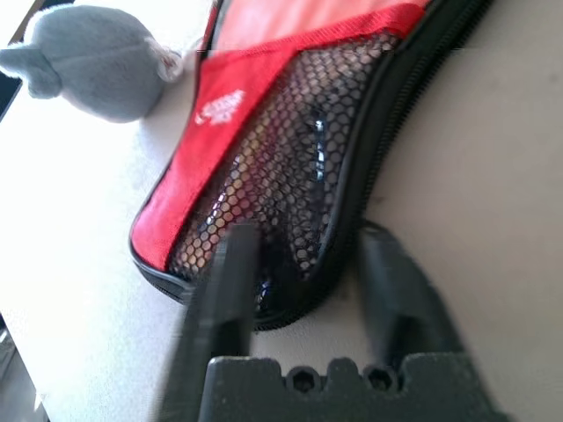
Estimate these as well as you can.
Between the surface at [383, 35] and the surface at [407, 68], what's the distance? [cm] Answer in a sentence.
Measured in 3D, the distance from the surface at [383, 35] to the surface at [407, 68] is 1.5 centimetres.
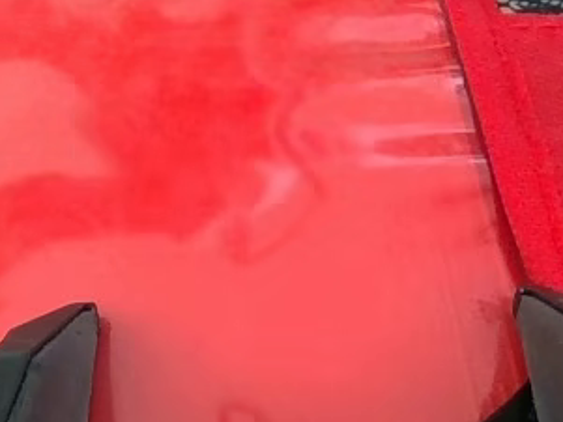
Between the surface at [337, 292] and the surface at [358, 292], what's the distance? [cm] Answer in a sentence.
Measured in 3D, the distance from the surface at [337, 292] to the surface at [358, 292] is 0.4 centimetres.
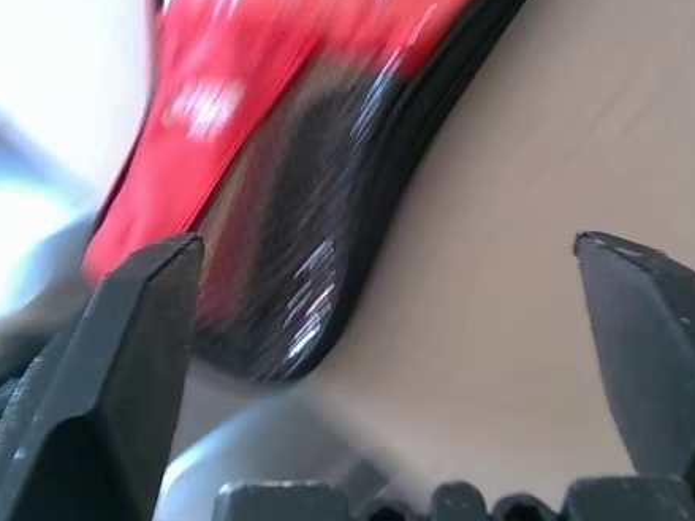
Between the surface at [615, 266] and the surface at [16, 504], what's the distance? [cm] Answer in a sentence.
Measured in 3D, the distance from the surface at [615, 266] to the surface at [16, 504] is 9.4 centimetres.
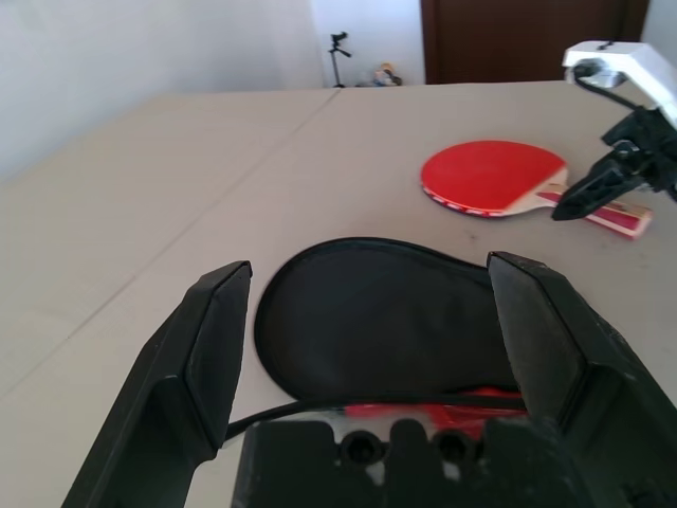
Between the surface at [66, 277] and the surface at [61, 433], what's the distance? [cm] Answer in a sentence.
Measured in 3D, the distance from the surface at [66, 277] to the surface at [61, 433] is 23.5 centimetres.
